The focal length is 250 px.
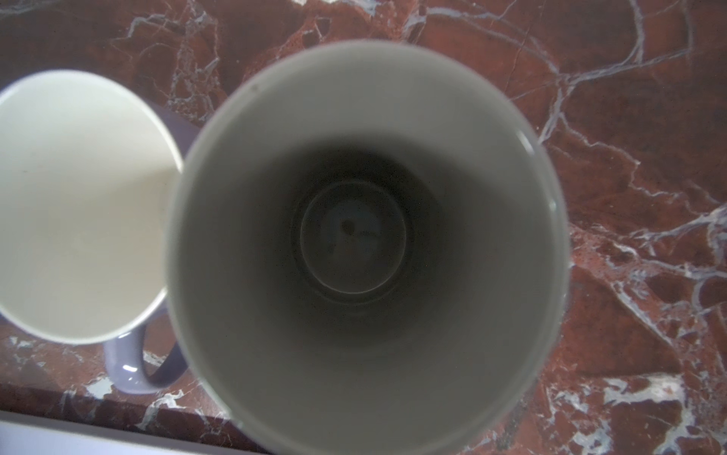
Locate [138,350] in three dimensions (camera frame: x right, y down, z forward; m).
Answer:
(-0.088, 0.046, 0.104)

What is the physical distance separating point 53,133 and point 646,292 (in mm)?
321

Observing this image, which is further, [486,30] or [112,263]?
[486,30]

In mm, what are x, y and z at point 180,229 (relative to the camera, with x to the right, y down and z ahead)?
(-33, 0, 49)

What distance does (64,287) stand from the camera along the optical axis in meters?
0.103

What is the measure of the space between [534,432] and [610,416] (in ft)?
0.165

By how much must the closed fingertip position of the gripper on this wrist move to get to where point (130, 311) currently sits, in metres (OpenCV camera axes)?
(-0.083, -0.022, 0.001)

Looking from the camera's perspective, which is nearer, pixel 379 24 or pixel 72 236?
pixel 72 236

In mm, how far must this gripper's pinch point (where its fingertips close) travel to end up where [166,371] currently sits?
90

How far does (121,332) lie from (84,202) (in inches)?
2.73

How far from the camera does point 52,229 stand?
108 millimetres

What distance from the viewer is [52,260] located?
0.106 m

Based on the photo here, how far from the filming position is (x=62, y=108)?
0.094 m

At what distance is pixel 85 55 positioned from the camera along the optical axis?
0.173 metres

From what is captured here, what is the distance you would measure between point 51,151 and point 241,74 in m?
0.105

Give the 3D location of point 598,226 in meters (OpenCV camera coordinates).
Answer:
(0.157, -0.002, 0.165)

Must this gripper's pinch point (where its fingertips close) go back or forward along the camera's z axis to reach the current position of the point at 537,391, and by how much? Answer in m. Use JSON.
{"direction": "forward", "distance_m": 0.077}

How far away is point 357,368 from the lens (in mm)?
78

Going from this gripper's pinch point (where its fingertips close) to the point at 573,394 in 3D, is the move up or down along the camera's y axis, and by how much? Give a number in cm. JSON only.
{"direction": "down", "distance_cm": 5.2}

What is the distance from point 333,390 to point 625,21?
0.828 feet

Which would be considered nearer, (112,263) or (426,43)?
(112,263)

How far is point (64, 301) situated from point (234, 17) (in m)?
0.174

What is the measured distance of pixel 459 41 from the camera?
16.3cm

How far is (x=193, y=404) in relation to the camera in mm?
180

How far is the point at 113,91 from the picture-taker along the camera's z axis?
8.7 cm
